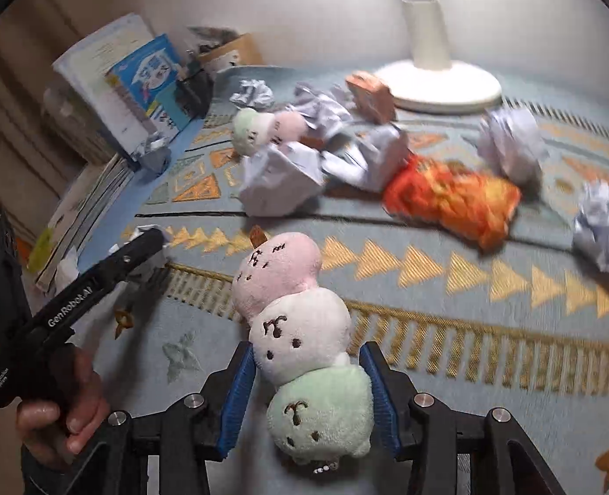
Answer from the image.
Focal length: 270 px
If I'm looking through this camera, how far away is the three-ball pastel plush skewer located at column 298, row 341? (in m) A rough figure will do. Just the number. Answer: 0.10
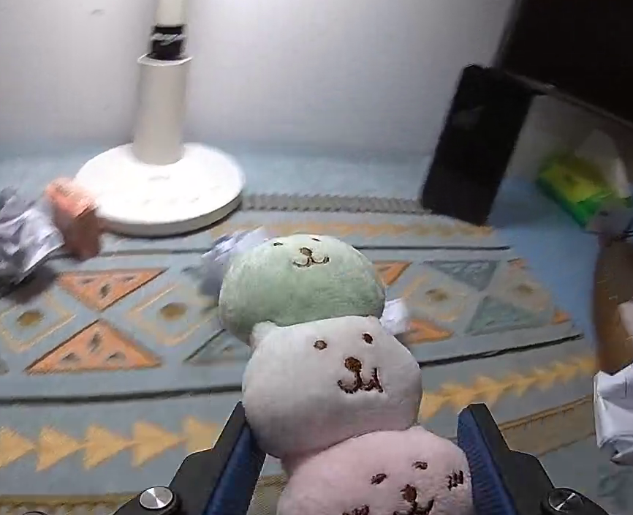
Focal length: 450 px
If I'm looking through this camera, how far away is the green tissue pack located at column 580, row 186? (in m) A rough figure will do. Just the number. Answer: 0.54
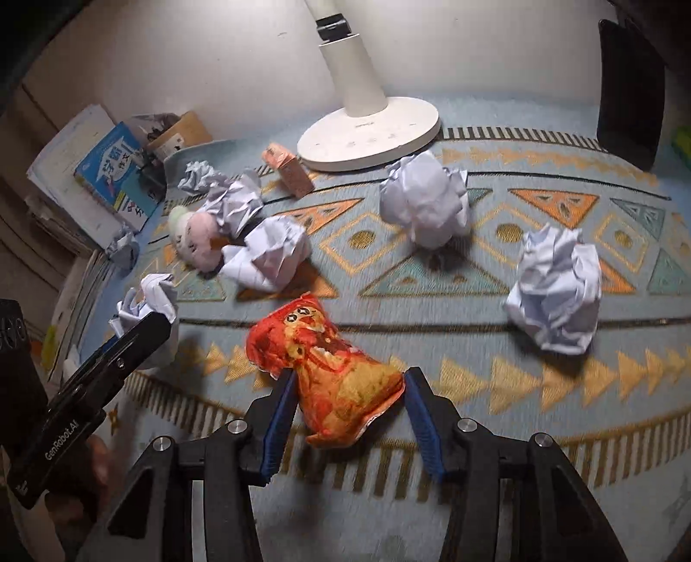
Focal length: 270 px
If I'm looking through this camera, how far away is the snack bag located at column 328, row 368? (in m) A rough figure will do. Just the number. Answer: 0.11
